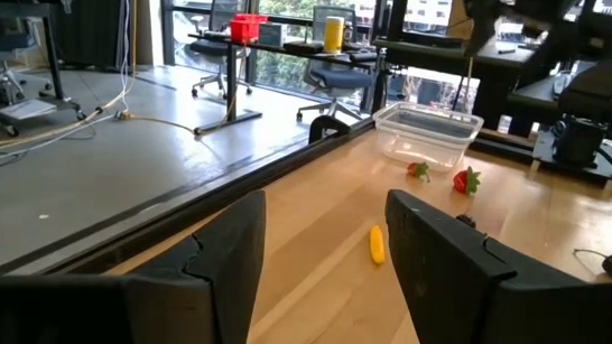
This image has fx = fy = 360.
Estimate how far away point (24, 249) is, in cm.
155.0
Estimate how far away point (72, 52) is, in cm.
448.1
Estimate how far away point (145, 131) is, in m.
2.920
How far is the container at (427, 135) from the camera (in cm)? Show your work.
True span ~ 14.6 cm
Opposite edges: (376, 126), (468, 145)
Apparent span = sqrt((468 - 376)**2 + (145 - 126)**2) = 94 px
Depth = focal length * true span / apparent span = 360 * 14.6 / 94 = 55.9 cm
